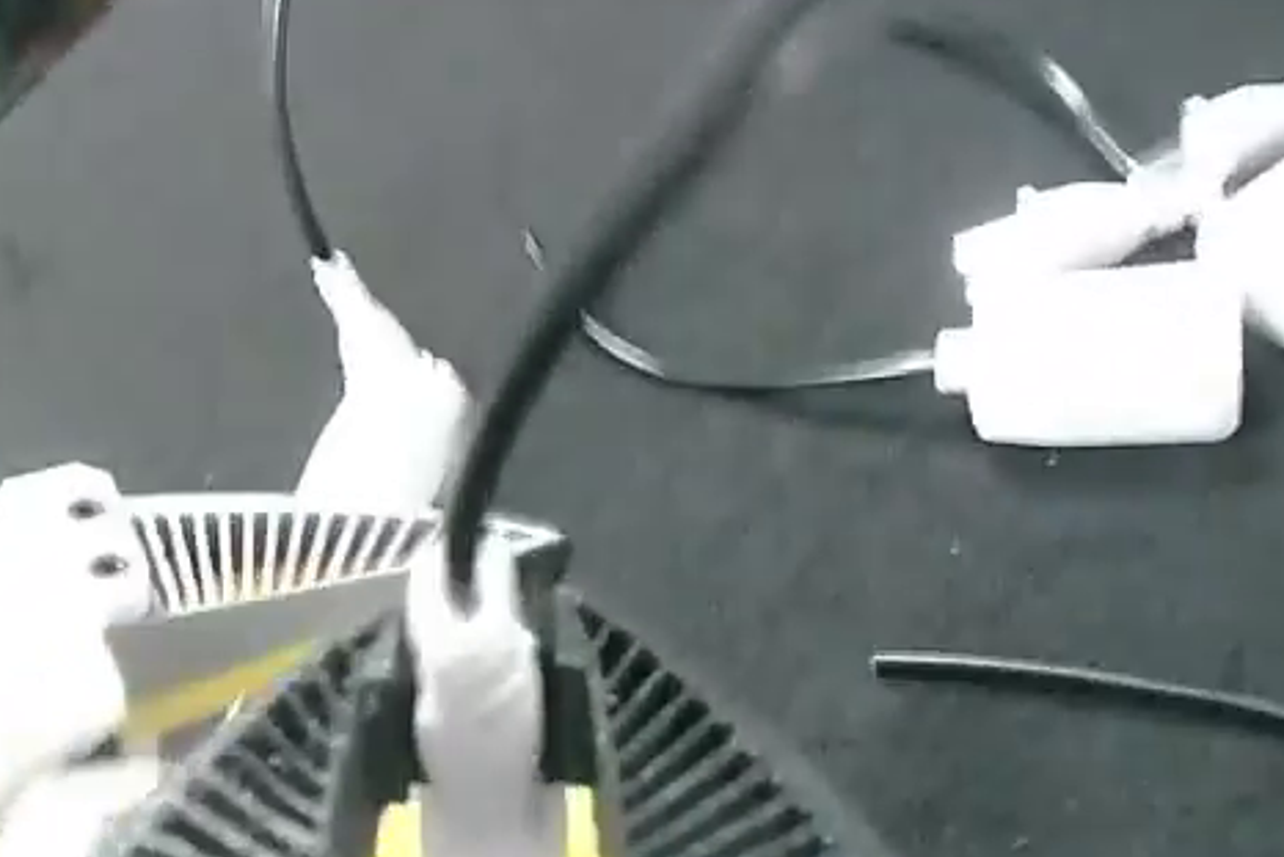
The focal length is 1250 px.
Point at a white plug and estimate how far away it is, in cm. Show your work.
Position in the image: (494, 819)
Edges: (413, 716), (545, 706)
Size in pixels = √((545 - 413)² + (716 - 706)²) = 132 px
Physical size ≈ 1.3 cm
Distance from the camera = focal length · physical size / size in pixels = 1250 · 1.3 / 132 = 12.3 cm
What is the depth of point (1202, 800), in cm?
20.5
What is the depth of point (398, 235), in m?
0.406
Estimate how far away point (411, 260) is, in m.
0.396
